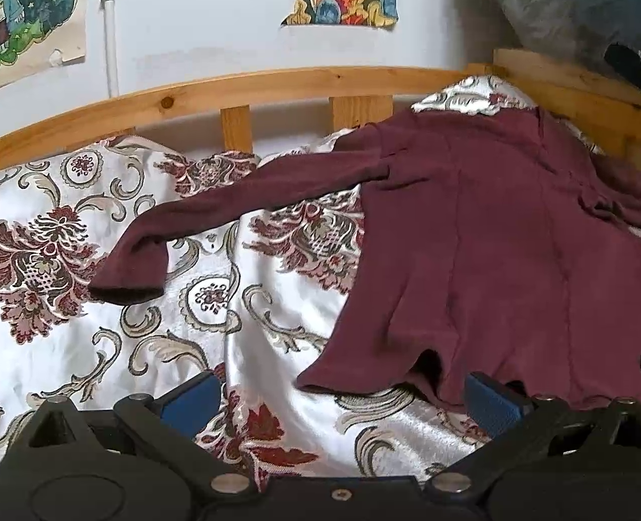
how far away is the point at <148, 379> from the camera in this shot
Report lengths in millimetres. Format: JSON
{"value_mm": 269}
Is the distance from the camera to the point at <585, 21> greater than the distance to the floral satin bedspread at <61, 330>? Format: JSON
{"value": true}
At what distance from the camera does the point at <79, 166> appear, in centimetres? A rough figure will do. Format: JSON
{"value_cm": 43}
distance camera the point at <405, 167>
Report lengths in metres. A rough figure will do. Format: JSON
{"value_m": 0.47}
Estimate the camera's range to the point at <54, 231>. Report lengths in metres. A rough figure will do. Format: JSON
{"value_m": 0.36}
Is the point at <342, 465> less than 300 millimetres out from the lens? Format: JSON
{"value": true}
